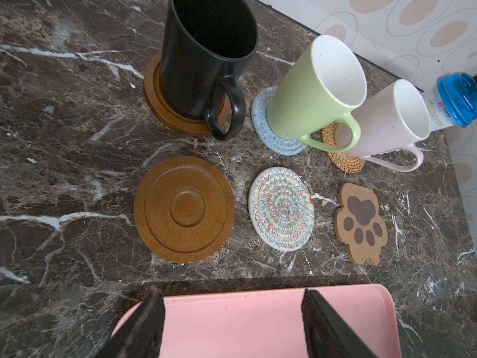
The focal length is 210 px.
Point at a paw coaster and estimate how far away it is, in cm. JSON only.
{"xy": [359, 224], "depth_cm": 33.6}
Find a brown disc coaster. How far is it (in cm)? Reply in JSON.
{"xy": [351, 164], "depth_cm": 36.2}
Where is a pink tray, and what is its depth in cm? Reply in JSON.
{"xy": [238, 331], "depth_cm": 22.7}
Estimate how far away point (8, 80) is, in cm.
19.5
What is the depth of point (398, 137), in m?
0.274
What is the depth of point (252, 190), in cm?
26.8
